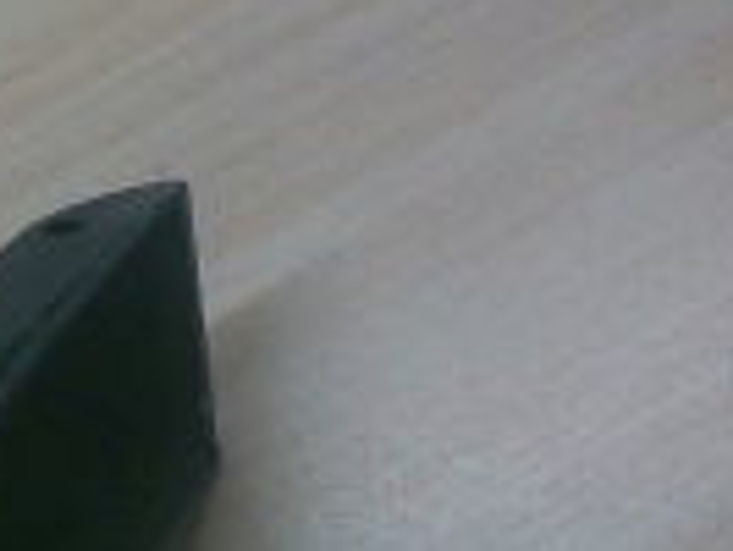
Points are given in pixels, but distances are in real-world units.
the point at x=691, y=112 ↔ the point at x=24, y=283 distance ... 79 mm
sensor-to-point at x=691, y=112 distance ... 132 mm
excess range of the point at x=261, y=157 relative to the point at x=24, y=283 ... 55 mm
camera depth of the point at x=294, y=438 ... 126 mm
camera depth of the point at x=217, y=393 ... 129 mm
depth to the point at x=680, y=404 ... 121 mm
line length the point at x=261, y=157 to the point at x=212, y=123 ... 7 mm
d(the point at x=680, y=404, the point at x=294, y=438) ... 39 mm
